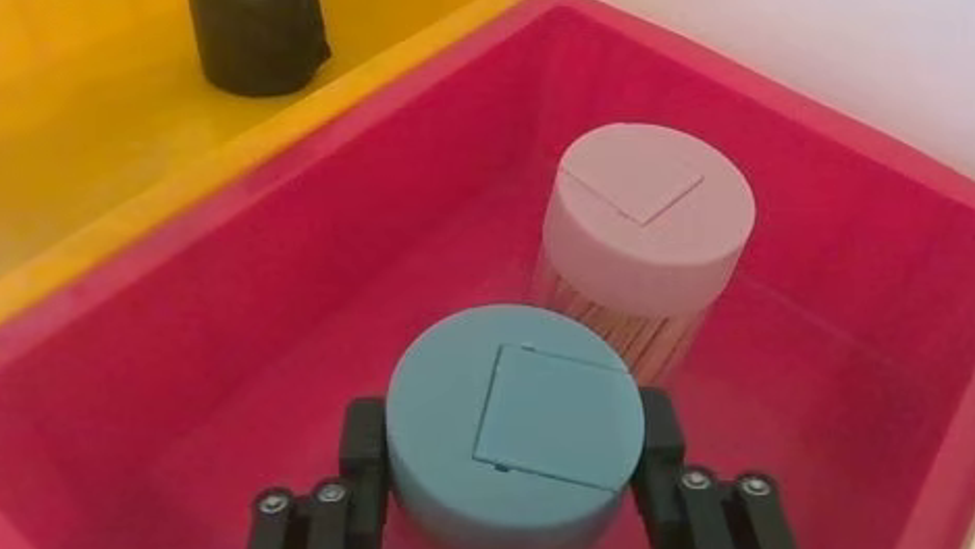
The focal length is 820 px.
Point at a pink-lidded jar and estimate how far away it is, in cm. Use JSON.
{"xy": [647, 231], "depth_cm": 19.1}
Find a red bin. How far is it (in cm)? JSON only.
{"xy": [888, 398], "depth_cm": 26.1}
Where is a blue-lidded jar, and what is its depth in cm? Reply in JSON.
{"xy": [514, 450], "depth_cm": 14.9}
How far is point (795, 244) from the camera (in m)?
0.269
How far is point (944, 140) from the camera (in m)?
0.282
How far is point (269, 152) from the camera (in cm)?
21.7
